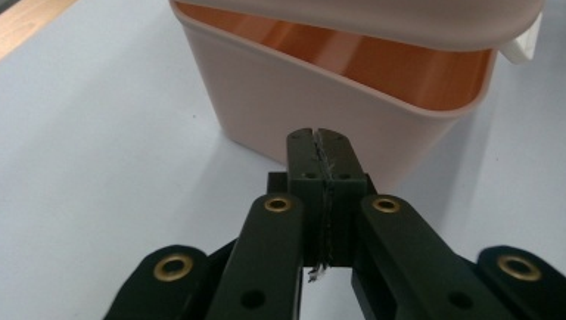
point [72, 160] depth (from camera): 258 mm
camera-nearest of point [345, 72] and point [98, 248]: point [98, 248]
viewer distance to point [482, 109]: 280 mm
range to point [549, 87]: 293 mm
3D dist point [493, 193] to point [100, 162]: 311 mm
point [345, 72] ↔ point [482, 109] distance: 127 mm
